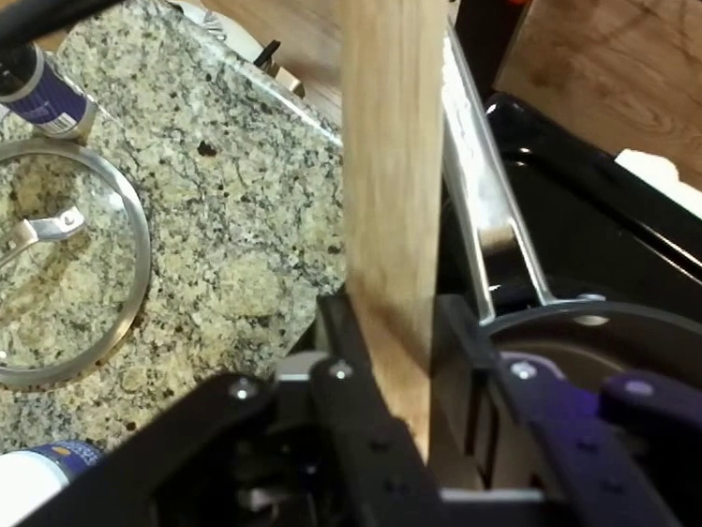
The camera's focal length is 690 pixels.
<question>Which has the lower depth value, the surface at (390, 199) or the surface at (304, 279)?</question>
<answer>The surface at (390, 199)</answer>
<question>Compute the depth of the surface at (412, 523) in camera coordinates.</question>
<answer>8.2 cm</answer>
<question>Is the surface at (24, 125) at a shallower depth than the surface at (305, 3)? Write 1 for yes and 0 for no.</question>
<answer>1</answer>
